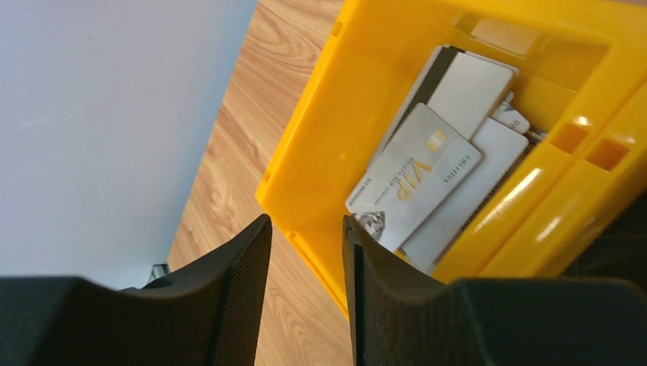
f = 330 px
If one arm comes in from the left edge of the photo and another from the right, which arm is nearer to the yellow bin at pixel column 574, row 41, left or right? Right.
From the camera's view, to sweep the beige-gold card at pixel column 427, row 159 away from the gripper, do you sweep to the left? No.
